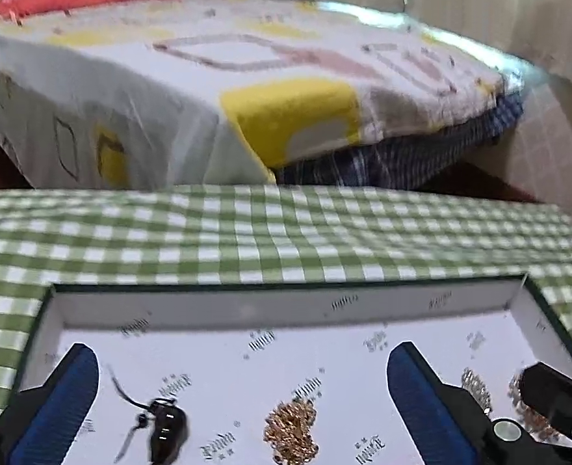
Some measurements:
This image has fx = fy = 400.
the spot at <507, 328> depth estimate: 26.8 centimetres
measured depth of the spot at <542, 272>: 32.2 centimetres
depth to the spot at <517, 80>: 130.4 centimetres
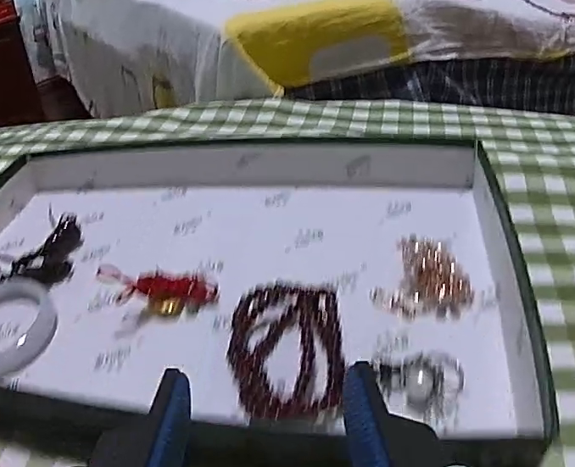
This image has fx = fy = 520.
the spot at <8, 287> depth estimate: 27.1 centimetres
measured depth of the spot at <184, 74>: 61.6 centimetres
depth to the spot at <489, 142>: 42.5 centimetres
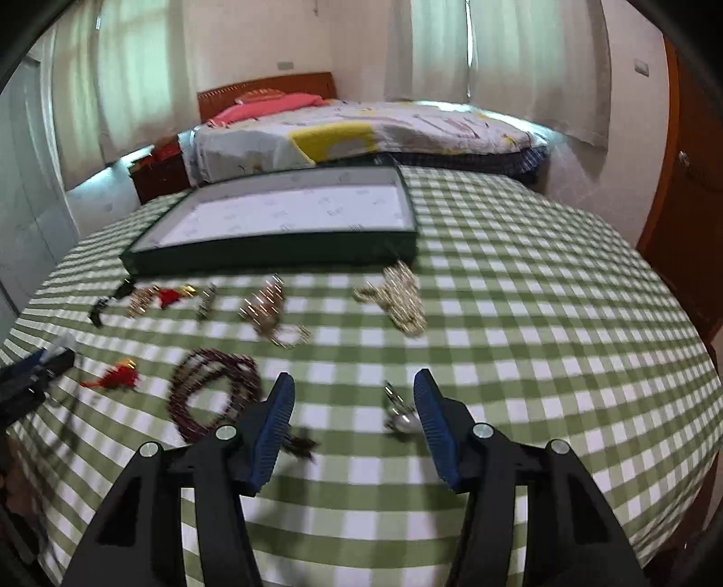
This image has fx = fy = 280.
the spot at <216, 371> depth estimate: 16.4 centimetres
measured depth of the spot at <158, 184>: 159.9 centimetres
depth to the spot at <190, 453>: 6.2 centimetres
